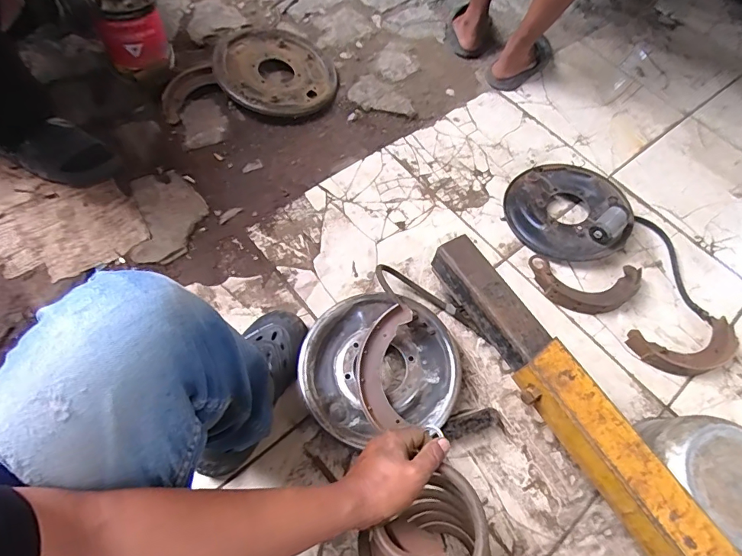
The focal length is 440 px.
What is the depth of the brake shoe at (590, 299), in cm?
90.7
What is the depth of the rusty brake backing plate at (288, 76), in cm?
113.7
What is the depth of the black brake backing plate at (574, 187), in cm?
98.5
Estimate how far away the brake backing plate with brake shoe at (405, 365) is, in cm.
75.2
